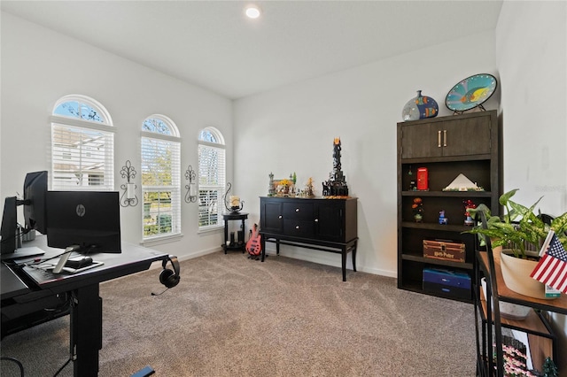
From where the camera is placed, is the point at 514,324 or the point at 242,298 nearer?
the point at 514,324

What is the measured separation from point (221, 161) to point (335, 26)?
3051 millimetres

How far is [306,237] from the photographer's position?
3.63 meters

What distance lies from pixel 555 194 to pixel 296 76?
351cm

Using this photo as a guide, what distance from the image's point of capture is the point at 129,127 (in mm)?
3541

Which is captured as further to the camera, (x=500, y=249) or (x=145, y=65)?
(x=145, y=65)

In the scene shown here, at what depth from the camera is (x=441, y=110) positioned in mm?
3111

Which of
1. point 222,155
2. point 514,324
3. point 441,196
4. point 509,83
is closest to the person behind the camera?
point 514,324

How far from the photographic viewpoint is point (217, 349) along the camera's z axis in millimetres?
1939

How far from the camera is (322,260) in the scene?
400cm

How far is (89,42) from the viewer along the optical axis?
3123 mm

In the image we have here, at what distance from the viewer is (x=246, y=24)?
2.75m

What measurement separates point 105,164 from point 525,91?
434cm

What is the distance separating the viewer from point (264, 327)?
2.22 m

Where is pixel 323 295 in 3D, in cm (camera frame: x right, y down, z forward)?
(46, 122, 288)

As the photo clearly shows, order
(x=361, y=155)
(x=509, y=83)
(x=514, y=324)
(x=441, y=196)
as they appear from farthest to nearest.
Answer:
(x=361, y=155) > (x=441, y=196) > (x=509, y=83) > (x=514, y=324)

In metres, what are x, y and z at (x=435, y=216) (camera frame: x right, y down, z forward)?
(1.90, 0.35, 3.15)

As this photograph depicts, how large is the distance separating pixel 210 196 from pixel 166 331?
2778mm

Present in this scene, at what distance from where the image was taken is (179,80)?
415cm

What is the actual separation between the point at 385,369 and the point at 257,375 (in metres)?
0.87

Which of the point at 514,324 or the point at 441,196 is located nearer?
the point at 514,324

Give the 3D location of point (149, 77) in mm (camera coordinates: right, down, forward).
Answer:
(-2001, -1658, 3764)

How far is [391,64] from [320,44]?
1.06 meters
